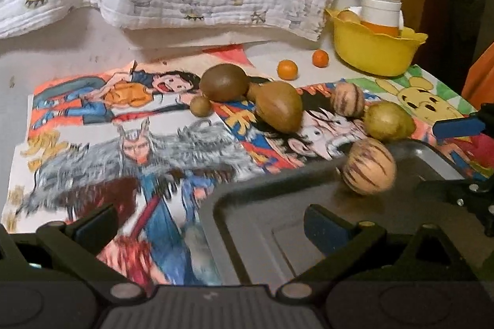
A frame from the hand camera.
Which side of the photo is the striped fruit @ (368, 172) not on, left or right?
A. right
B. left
B
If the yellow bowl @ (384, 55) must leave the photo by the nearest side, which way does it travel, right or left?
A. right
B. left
A
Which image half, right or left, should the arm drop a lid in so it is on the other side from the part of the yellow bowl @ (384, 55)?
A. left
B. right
A
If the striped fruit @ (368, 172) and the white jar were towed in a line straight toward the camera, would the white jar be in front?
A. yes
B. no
B
